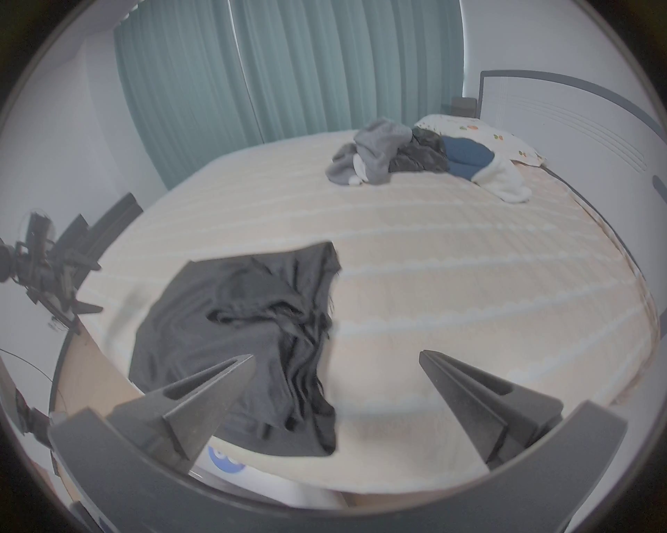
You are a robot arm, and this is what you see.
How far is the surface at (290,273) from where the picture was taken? 22.0 centimeters
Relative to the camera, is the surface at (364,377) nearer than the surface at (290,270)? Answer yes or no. Yes
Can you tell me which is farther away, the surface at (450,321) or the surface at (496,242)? The surface at (496,242)
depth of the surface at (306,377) 14.7 centimeters
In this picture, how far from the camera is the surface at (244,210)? 39.8 centimeters
